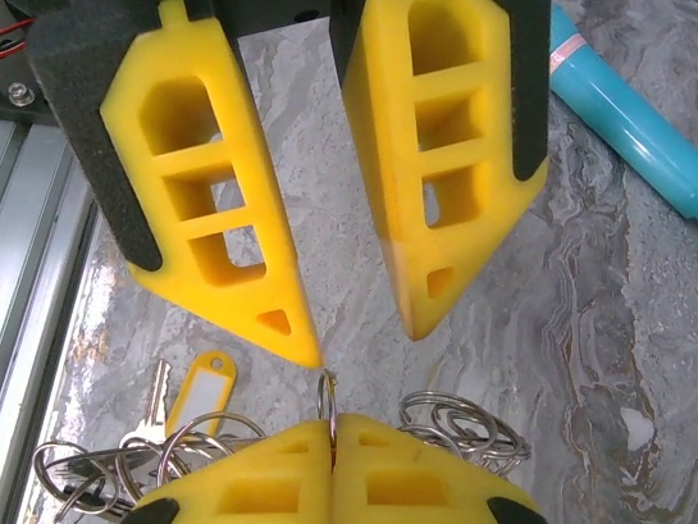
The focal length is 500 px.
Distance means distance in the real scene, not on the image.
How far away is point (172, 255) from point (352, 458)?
0.139ft

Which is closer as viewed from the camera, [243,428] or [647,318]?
[243,428]

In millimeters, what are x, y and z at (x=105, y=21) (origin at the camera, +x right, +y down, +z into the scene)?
(-33, -33, 66)

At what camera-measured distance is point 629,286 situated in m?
0.308

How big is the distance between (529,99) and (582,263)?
0.844ft

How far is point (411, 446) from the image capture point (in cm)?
7.8

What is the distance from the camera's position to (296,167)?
29.9cm

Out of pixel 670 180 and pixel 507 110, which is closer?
pixel 507 110

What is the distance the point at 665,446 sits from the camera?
26.9 cm

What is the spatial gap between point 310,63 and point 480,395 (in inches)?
9.34

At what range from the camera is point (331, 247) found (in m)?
0.281

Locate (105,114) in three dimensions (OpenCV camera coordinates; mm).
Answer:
(-35, -21, 70)

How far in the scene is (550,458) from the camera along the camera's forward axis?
0.254m

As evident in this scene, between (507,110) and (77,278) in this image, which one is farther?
(77,278)

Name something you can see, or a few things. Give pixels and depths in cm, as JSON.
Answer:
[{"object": "silver key", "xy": [154, 397], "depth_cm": 23.0}, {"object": "yellow tag", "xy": [202, 388], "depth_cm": 23.5}]

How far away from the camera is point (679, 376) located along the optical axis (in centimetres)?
28.8

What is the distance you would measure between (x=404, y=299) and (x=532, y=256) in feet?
0.765

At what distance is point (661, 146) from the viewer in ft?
1.061
